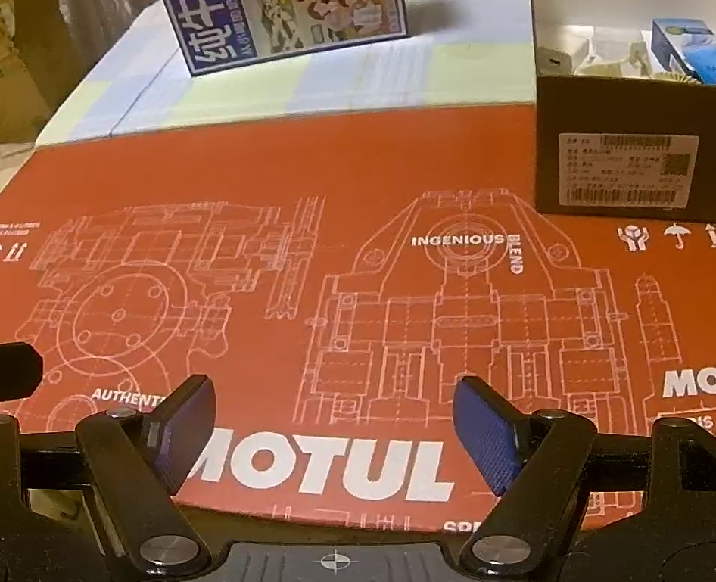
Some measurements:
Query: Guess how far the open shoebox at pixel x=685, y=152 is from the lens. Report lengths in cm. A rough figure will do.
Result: 33
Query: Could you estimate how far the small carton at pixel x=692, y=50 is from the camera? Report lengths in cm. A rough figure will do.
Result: 46
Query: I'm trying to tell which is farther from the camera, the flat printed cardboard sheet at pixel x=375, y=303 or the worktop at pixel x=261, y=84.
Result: worktop
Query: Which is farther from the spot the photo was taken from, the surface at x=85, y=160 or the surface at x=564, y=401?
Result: surface at x=85, y=160
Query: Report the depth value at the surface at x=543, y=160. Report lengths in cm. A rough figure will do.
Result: 37
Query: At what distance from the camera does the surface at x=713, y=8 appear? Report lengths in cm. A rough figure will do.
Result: 51
